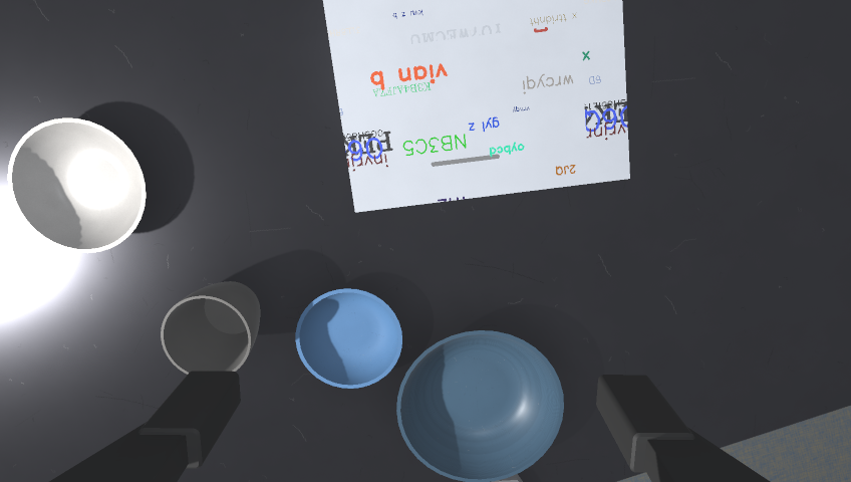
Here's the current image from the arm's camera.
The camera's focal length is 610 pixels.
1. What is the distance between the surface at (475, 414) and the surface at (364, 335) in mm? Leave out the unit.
113
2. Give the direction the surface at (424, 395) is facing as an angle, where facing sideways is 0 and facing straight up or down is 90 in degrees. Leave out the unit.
53
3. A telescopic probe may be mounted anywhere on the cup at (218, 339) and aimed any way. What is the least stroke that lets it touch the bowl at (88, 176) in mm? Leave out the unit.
60
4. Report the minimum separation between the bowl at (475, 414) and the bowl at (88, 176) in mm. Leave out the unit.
222
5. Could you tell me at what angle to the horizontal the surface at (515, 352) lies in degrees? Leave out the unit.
44
